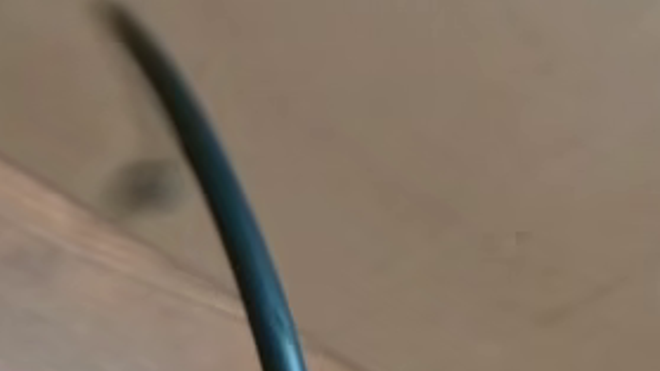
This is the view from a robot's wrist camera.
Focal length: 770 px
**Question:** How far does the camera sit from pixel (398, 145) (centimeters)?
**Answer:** It's 56.1 cm away.

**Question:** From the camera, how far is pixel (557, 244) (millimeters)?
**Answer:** It's 606 mm away.

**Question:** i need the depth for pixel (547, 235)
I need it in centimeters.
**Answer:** Pixel (547, 235) sits about 60.2 cm away.

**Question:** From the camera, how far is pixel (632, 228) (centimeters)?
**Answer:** 58.5 cm.

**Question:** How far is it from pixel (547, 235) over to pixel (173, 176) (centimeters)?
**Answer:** Just about 29.7 cm.

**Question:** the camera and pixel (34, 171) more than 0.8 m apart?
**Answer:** No.

